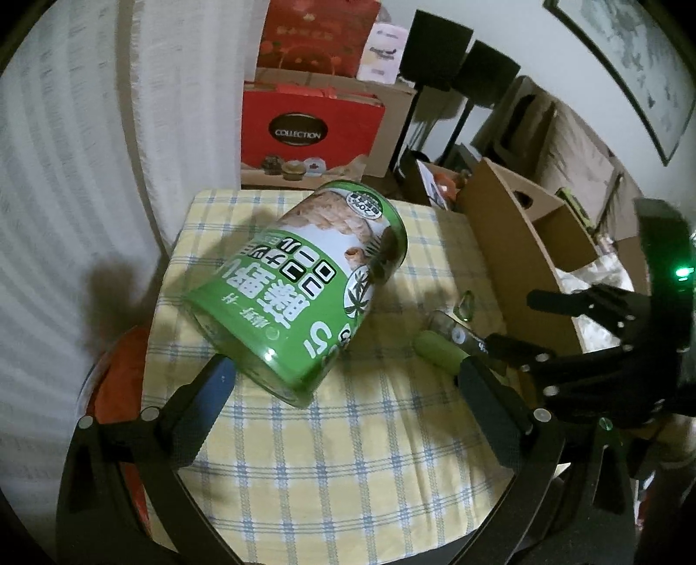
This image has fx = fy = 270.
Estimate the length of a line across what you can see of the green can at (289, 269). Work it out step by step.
Real size ≈ 8.4 cm
Edges: (248, 242), (363, 318)
Apparent size = sqrt((363 - 248)^2 + (318 - 242)^2) = 138 px
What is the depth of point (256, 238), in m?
0.157
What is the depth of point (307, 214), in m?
0.166
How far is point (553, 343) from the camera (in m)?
0.202
